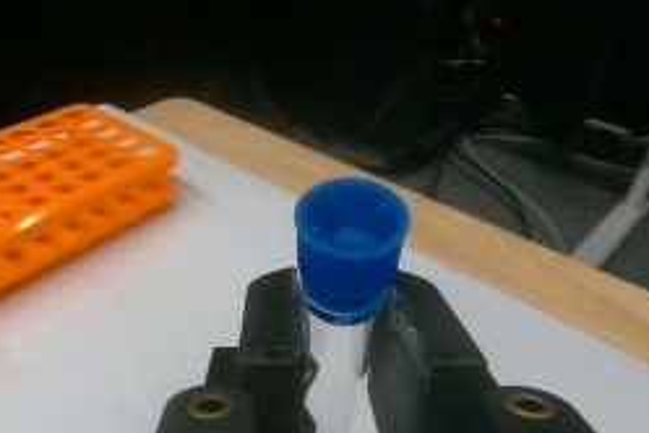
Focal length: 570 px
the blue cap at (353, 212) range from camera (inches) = 3
